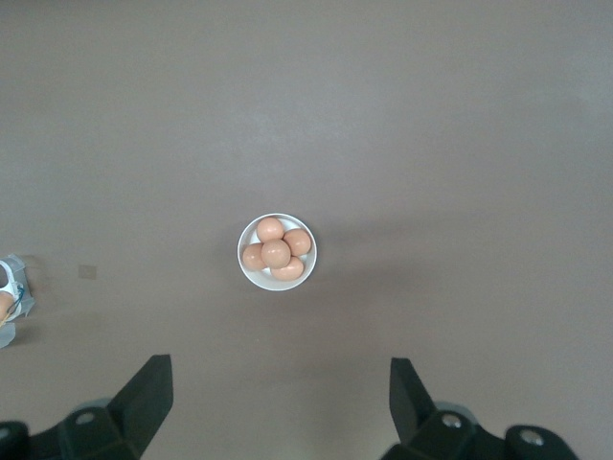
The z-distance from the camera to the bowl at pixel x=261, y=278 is 57.4 cm.
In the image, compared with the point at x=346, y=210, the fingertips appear lower.
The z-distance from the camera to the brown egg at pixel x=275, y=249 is 53.6 cm.
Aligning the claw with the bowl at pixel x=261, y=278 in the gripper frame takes 5.9 cm to the left and 6.0 cm down.
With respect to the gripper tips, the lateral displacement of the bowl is 5.9 cm to the left.
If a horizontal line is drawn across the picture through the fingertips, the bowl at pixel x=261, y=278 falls above it.
